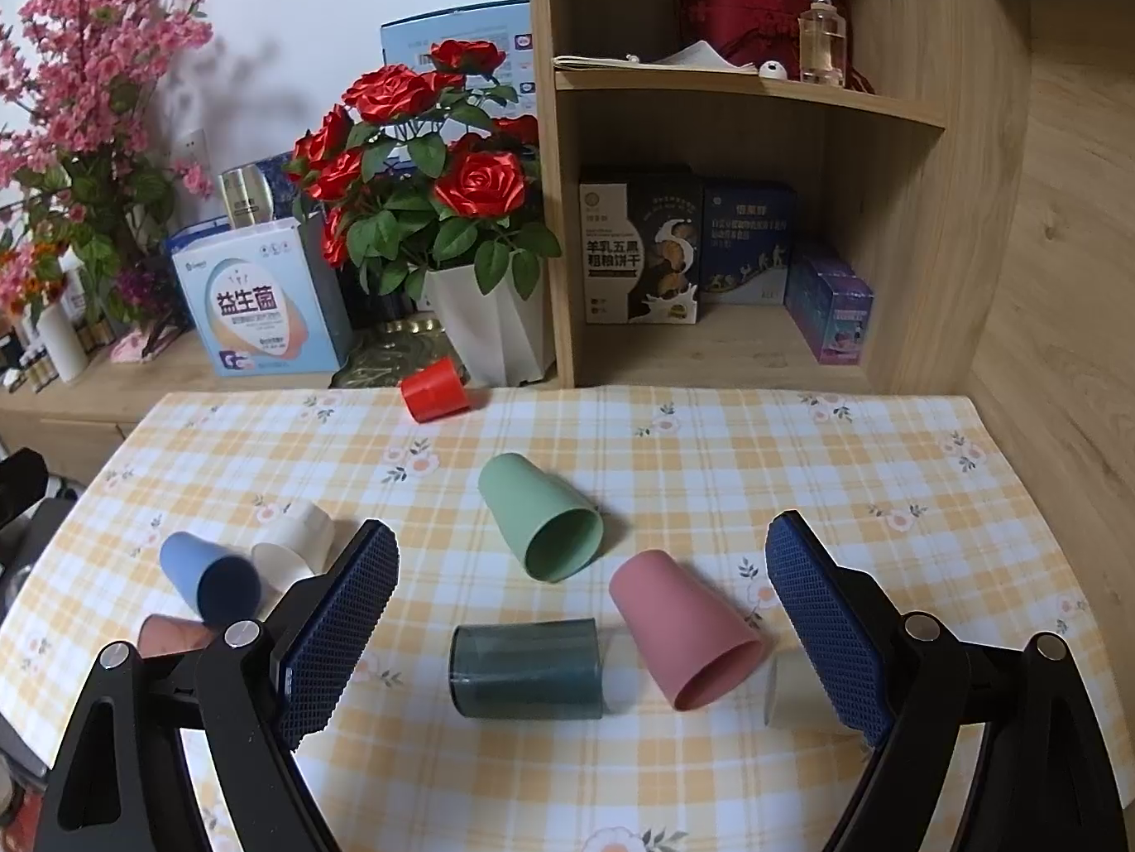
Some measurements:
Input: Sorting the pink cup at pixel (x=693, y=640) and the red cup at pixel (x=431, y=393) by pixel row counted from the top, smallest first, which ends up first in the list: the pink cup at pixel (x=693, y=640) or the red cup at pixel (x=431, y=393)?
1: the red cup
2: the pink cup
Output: 1
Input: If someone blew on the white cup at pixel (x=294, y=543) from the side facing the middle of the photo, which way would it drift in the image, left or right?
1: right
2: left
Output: 2
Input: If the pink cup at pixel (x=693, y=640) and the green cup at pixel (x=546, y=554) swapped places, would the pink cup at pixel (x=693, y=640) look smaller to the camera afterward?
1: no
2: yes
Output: 2
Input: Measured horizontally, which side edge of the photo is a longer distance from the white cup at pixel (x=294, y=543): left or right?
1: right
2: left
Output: 1
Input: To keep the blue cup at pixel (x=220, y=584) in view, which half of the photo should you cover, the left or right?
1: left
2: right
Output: 2
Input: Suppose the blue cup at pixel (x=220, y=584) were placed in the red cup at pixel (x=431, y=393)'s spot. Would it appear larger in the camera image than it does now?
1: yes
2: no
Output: 2
